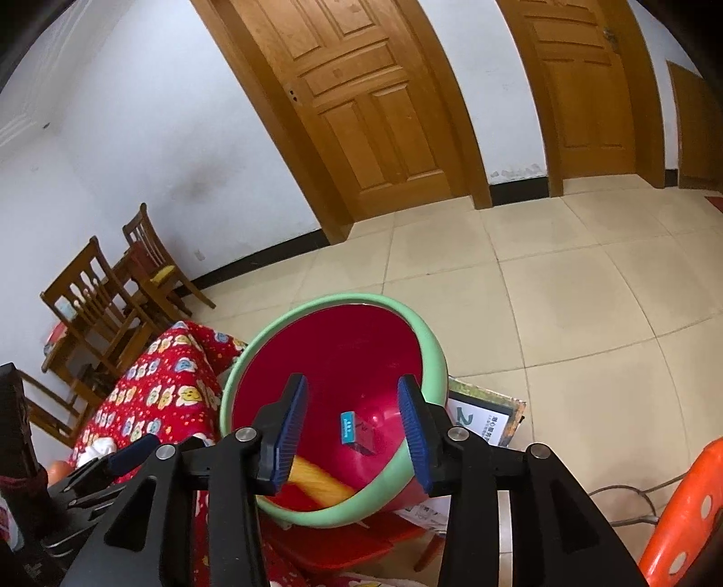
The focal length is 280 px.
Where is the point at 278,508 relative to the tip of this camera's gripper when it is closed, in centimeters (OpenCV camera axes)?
(-6.4, 12.6, 5.1)

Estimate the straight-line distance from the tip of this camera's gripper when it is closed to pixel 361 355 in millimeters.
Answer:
236

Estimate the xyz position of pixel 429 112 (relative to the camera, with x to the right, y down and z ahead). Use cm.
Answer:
(39.7, -104.7, 117.9)

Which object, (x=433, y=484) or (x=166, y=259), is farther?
(x=166, y=259)

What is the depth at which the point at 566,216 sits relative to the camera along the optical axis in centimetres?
98.9

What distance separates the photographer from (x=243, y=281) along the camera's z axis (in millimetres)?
1911

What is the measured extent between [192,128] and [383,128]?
1142 mm

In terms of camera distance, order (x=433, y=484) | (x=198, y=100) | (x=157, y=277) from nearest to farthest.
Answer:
(x=433, y=484), (x=198, y=100), (x=157, y=277)

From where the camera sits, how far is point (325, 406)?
394 millimetres

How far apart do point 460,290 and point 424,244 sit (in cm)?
39.9

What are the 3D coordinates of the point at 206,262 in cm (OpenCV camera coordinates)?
(-120.1, -38.2, 200.9)

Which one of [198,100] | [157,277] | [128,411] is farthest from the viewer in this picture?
[157,277]

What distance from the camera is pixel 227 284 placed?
2017 millimetres

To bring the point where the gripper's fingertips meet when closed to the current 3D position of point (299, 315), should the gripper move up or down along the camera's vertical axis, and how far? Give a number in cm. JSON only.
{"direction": "up", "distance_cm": 2.9}

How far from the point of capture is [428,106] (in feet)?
3.796

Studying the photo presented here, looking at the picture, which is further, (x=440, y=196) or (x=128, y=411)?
(x=440, y=196)

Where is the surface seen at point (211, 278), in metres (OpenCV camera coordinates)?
(-1.203, -0.261, 2.121)

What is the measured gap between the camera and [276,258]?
72.69 inches

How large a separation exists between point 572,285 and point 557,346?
277 millimetres

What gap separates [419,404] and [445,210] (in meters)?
1.545

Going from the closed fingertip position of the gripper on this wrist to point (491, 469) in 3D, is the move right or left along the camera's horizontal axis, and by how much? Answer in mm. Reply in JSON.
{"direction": "right", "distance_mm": 35}

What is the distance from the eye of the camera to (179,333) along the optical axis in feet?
1.352

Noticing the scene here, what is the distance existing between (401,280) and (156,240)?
1539 mm

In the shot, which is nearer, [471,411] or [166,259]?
[471,411]

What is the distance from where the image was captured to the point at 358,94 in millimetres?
1178

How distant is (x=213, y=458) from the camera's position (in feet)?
0.221

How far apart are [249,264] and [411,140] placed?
4.544ft
